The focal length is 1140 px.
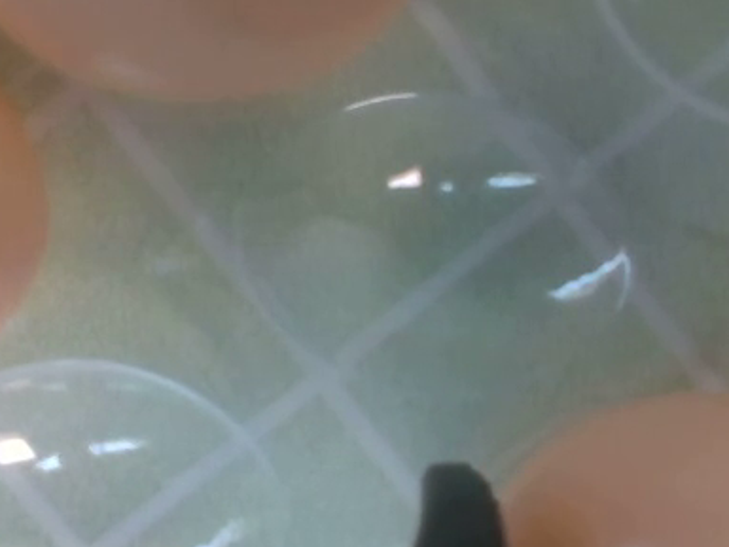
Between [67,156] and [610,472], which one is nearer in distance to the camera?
[610,472]

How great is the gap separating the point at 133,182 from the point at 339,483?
4.9 centimetres

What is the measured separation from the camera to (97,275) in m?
0.150

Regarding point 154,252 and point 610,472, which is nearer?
point 610,472

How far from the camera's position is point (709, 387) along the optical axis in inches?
6.15

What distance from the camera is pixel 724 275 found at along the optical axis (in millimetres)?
155

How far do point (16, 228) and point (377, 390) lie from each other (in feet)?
0.177

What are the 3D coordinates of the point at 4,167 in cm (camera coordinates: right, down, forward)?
(-3.8, -1.1, 12.1)

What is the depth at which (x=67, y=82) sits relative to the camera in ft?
0.489

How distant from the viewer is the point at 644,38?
0.153 meters

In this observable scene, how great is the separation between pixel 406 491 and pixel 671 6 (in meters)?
0.073

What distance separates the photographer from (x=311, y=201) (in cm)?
15.2

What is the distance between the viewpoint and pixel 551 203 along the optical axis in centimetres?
15.4

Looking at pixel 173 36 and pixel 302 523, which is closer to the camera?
pixel 173 36

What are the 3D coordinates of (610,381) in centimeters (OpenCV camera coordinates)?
(3.3, 1.5, 15.5)

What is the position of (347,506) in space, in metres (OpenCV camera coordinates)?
(-0.002, 0.032, 0.154)

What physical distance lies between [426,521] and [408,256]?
59 millimetres

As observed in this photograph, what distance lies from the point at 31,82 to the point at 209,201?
27mm

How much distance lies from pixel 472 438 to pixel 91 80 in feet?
0.226

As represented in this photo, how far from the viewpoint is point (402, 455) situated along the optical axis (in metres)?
0.154

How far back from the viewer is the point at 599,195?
15.4 centimetres
